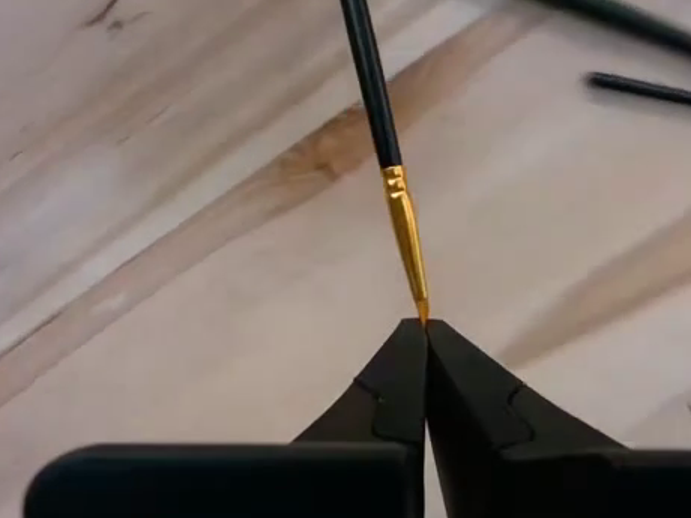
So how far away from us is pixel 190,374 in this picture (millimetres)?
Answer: 159 millimetres
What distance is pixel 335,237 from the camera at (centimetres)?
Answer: 14.7 centimetres
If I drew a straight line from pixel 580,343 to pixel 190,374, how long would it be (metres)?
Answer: 0.140 metres
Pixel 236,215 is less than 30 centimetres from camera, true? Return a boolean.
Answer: true
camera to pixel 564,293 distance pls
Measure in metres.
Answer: 0.168 metres
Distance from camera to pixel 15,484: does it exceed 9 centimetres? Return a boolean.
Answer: true
